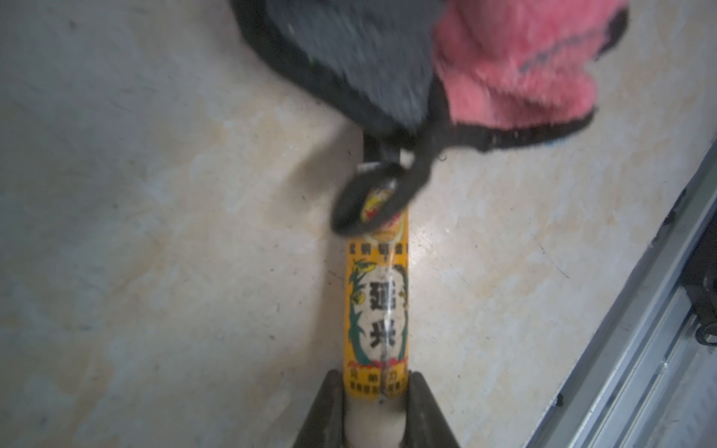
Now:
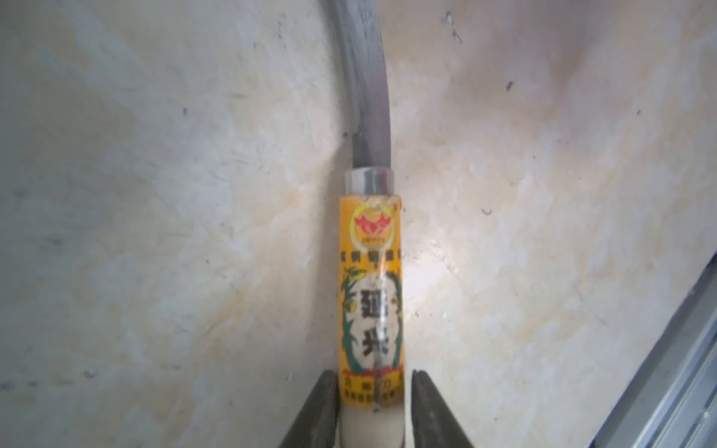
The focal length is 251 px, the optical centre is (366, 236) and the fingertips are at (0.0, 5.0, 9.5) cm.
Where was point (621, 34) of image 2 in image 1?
out of view
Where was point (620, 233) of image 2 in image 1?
[581, 184]
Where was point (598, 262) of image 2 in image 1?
[560, 213]
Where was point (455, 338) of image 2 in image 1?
[412, 292]
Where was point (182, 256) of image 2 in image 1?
[82, 200]
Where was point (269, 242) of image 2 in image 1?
[191, 185]
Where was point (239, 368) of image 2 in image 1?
[163, 328]
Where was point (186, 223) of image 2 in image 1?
[84, 161]
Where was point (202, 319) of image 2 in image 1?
[114, 272]
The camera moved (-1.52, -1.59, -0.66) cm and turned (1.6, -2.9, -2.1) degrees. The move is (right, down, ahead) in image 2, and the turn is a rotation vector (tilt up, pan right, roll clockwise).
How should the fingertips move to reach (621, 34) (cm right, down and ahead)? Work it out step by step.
Match in image 1: out of view, so can't triangulate
Estimated depth ≈ 12.2 cm
Right of the camera ≈ 12.4 cm
Down from the camera ≈ -9.3 cm
From the fingertips = (right, down, depth) - fingertips = (12.4, -9.3, 12.2) - (0.0, 5.0, 9.5) = (12.4, -14.3, 2.7) cm
Between the fingers? no
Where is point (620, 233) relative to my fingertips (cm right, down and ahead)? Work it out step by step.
Match in image 1: (581, 184)
Lens distortion: small, but non-square pixels can throw off triangulation
Estimated depth ≈ 13.5 cm
Right of the camera = (x - centre x) × depth / focal length = (620 - 366) × 13.5 / 251 = 13.7 cm
Down from the camera = (y - centre y) × depth / focal length = (233 - 236) × 13.5 / 251 = -0.2 cm
From the fingertips = (right, down, depth) - fingertips = (13.7, -0.2, 13.5) - (0.0, 5.0, 9.5) = (13.7, -5.2, 4.0) cm
Between the fingers? no
